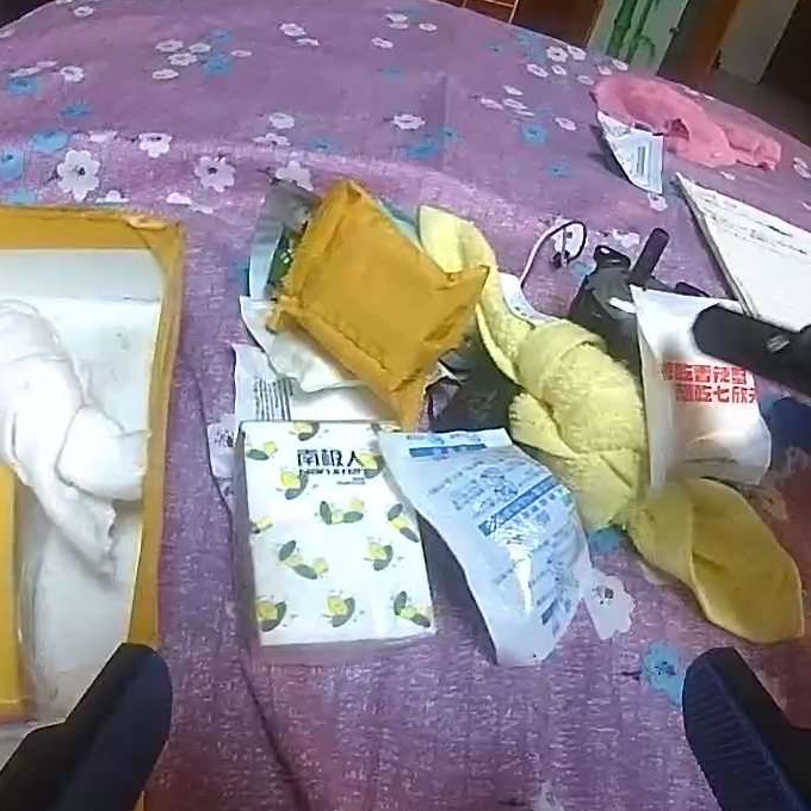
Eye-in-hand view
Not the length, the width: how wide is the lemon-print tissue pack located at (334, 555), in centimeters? 5.4 cm
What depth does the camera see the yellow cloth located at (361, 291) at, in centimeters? 25.7 cm
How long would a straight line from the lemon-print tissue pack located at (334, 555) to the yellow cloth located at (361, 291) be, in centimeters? 9.9 cm
